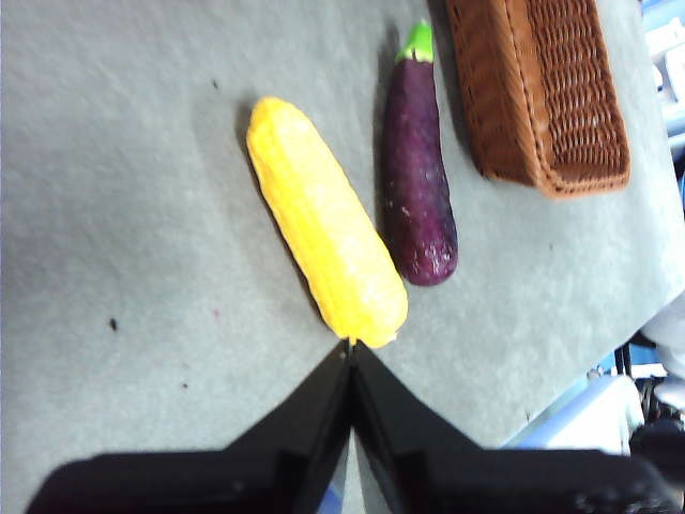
Query: From the fingertips, how would one move along the gripper's axes to arrive at the eggplant at (417, 172)? Write numbers in words.
Result: four centimetres right, two centimetres up, seventeen centimetres forward
